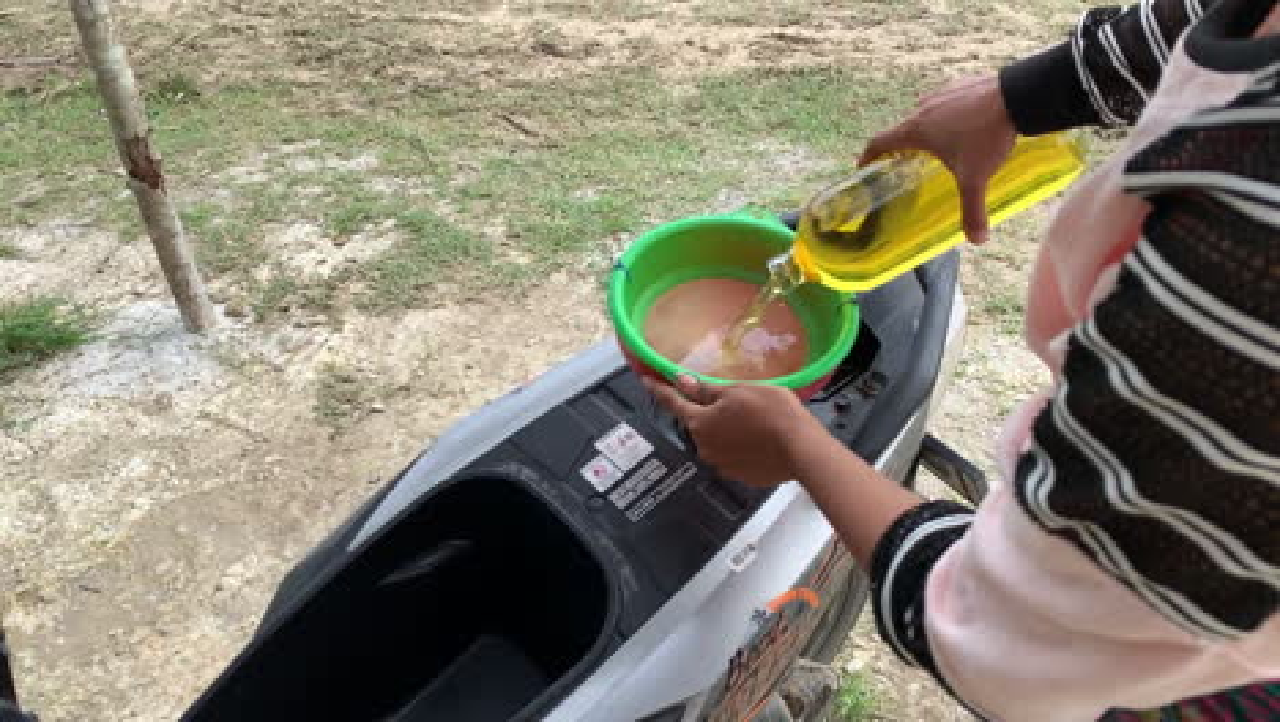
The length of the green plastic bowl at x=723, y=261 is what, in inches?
8.4
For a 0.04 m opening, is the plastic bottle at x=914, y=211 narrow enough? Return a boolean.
False
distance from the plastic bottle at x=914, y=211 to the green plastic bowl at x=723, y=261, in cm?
17.0
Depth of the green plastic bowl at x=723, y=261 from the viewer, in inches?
52.5
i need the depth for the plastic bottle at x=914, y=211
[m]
1.298
